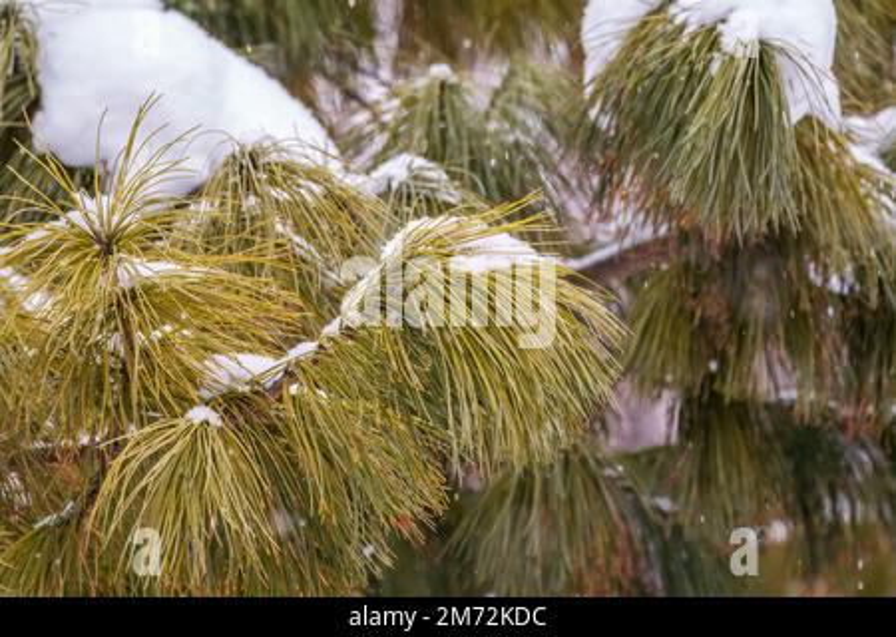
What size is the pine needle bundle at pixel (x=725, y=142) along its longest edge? 0.22 meters
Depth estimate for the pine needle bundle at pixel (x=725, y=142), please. 1.36 meters
